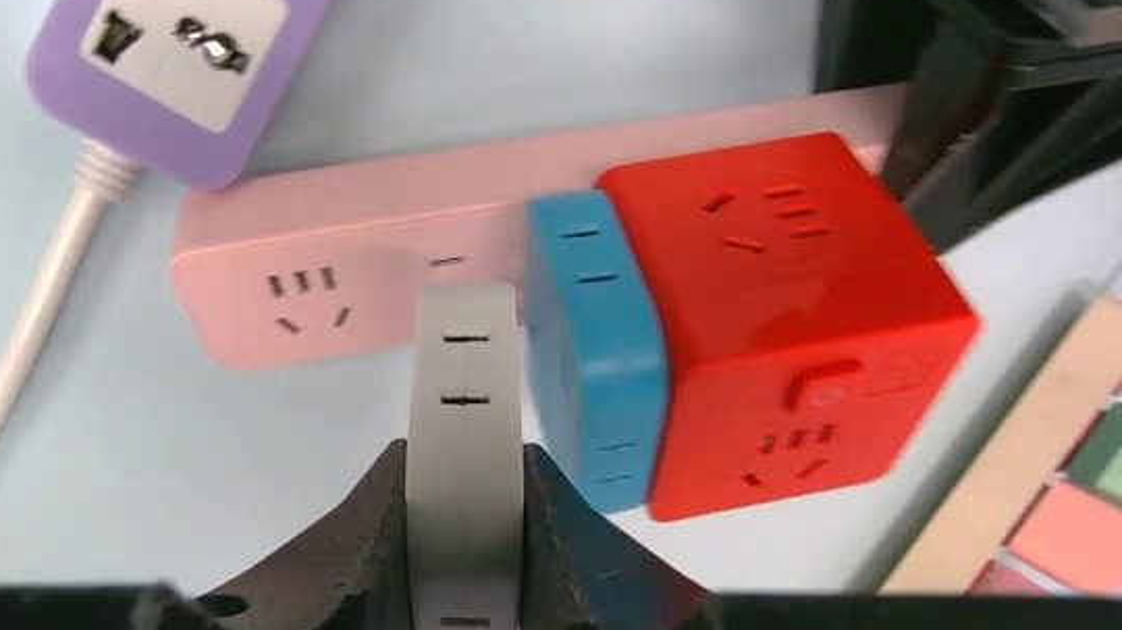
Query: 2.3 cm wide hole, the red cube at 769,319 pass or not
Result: no
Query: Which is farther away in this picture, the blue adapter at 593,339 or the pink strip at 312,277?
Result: pink strip
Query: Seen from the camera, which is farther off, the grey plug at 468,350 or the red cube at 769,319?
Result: red cube
